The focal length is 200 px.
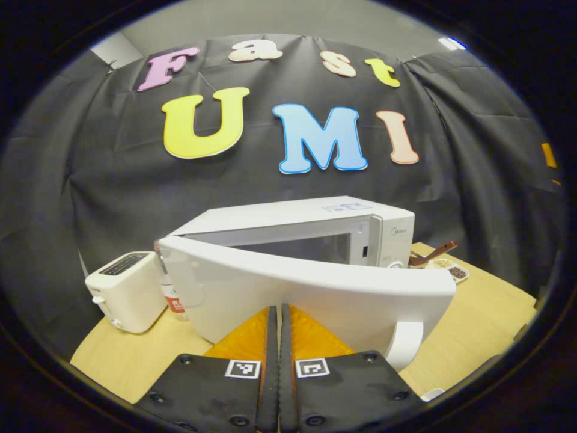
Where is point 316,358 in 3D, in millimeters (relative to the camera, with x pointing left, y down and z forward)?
(-16, 82, 72)

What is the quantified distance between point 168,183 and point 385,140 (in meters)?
0.908

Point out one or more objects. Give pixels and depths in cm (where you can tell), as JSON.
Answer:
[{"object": "white microwave", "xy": [314, 225], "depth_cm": 29.9}, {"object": "white toaster", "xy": [127, 291], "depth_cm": 28.3}, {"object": "brown spoon", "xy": [439, 251], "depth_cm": 34.7}, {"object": "small bottle", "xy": [173, 294]}]

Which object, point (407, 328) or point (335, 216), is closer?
point (407, 328)

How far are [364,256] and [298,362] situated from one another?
0.298 meters

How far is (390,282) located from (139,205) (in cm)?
74.5

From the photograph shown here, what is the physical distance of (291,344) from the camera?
3.45 inches

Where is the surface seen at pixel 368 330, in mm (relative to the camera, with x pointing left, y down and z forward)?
(-64, 100, 116)

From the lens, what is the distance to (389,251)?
12.23 inches

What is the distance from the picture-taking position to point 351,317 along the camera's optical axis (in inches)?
4.76

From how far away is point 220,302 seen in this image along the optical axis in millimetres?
192

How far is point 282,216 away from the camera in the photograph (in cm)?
33.9

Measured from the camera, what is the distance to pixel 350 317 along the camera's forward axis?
12.1cm

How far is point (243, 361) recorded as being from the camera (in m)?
0.065

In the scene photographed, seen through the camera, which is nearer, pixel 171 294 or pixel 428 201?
pixel 171 294

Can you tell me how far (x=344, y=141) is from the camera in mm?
691

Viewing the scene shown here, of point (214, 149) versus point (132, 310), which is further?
point (214, 149)

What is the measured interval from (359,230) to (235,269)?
232 millimetres
